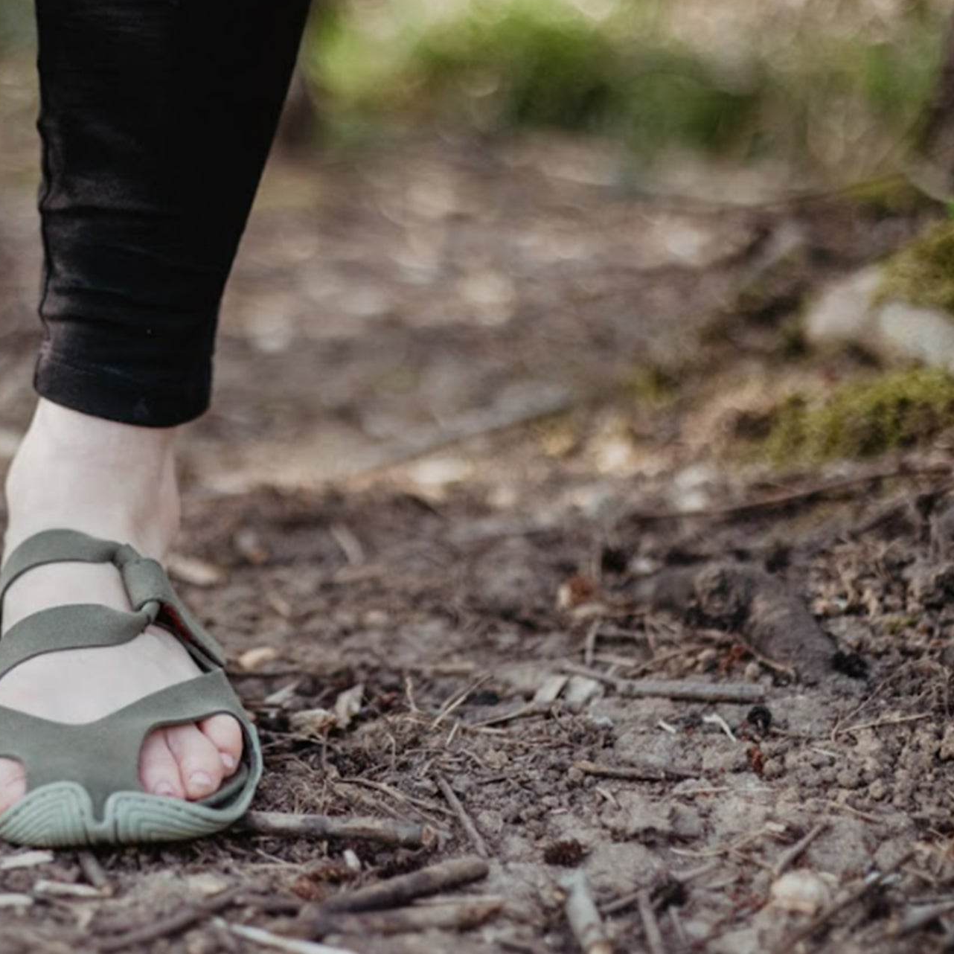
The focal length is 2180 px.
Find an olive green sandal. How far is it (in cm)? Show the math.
Pixel: (113, 741)
Endpoints: (71, 532), (128, 840)
Span in pixels = sqrt((128 - 71)^2 + (840 - 532)^2) = 313 px
Physical span ≈ 10.9 cm
Depth = focal length * physical span / span in pixels = 2180 * 10.9 / 313 = 75.9 cm
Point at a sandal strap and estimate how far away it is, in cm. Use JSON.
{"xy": [113, 741], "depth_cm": 75.9}
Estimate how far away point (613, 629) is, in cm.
90.6
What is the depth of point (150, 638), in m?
0.80
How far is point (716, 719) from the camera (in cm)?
82.3
